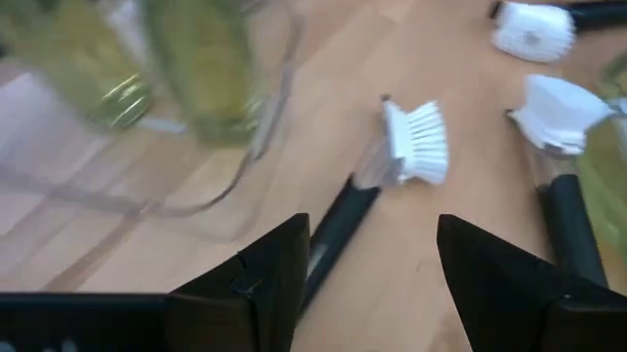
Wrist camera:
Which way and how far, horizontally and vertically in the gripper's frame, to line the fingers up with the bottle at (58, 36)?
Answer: left by 21.2 cm / up by 6.5 cm
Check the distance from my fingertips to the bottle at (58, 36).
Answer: 27.5 cm
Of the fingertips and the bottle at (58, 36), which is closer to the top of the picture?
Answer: the bottle at (58, 36)
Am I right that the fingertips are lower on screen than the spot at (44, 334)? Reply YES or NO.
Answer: NO
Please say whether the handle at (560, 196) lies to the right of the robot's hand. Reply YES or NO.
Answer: YES
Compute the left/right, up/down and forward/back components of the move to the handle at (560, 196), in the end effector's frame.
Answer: right by 18.1 cm / down by 6.0 cm / forward by 15.9 cm
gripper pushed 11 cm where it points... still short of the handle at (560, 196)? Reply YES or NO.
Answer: YES
